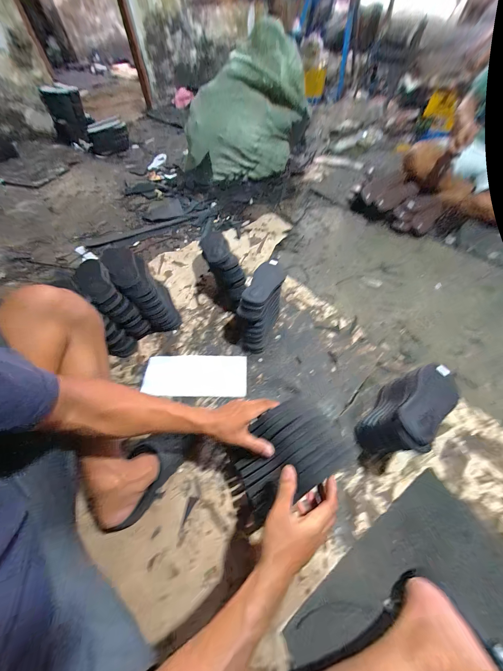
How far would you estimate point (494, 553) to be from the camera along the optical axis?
44.5 centimetres

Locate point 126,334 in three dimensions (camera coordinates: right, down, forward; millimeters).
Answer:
(-377, -2, 677)

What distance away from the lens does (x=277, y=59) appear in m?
0.872

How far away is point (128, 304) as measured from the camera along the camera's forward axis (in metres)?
0.642

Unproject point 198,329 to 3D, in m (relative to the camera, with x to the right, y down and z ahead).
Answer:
(-0.176, -0.020, 0.750)

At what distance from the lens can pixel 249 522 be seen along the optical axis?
1.565 feet

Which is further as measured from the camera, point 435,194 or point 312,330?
point 435,194

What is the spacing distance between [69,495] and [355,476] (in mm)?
566

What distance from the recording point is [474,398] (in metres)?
0.628

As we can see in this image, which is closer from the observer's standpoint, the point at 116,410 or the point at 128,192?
the point at 116,410

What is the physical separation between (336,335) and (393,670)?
25.11 inches

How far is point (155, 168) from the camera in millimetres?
1561

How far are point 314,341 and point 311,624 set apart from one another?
1.968ft

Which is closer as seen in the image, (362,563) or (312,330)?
(362,563)

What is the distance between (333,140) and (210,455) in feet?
6.227

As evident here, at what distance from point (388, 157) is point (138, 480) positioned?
1952 millimetres

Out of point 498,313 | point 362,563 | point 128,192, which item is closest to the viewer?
point 362,563

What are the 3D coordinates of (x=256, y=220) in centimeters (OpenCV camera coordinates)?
(2.6, -55.5, 108.6)

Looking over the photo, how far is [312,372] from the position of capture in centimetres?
66.7

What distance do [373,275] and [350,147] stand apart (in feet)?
3.852

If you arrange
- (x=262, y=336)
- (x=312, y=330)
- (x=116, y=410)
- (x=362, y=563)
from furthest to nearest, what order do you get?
(x=312, y=330), (x=262, y=336), (x=362, y=563), (x=116, y=410)

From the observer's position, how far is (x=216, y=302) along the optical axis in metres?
0.804

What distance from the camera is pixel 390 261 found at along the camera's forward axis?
0.943m
